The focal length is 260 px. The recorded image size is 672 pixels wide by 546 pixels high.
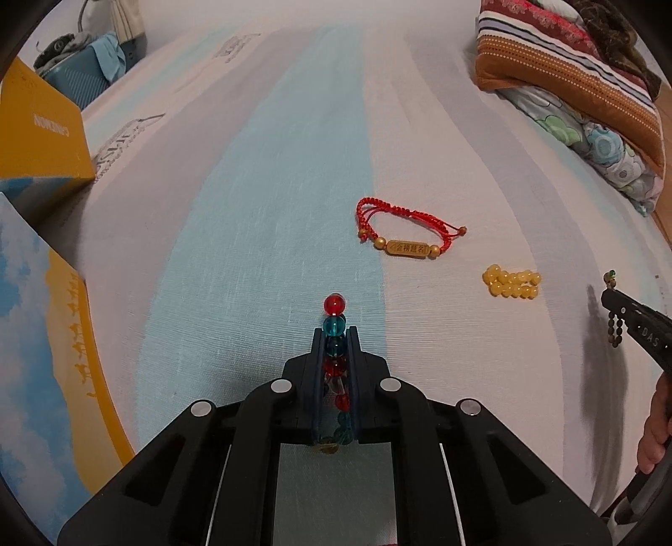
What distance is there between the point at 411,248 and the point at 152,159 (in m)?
0.294

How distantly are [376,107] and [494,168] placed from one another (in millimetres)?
182

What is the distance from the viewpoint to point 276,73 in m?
0.379

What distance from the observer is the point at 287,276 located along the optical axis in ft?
0.513

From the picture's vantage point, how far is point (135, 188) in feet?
0.643

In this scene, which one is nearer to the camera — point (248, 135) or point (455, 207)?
point (455, 207)

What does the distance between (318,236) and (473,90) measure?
0.643 m

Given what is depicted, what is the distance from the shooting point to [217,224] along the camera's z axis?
17.5 centimetres

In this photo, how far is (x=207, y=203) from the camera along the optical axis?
0.185 m

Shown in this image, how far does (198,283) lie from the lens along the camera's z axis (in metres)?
0.150

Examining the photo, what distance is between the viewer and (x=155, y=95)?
35.6cm

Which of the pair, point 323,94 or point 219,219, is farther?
point 323,94

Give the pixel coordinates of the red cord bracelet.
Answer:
[405, 229]

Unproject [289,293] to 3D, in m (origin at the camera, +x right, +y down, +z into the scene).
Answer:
(-0.026, 0.010, 0.151)

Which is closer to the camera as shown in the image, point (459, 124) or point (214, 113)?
point (214, 113)

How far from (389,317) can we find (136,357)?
16.2 cm

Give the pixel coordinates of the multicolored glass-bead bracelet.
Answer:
(336,312)

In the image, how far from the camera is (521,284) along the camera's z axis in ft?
0.548

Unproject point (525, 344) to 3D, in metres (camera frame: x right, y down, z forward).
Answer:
(0.136, 0.049, 0.142)
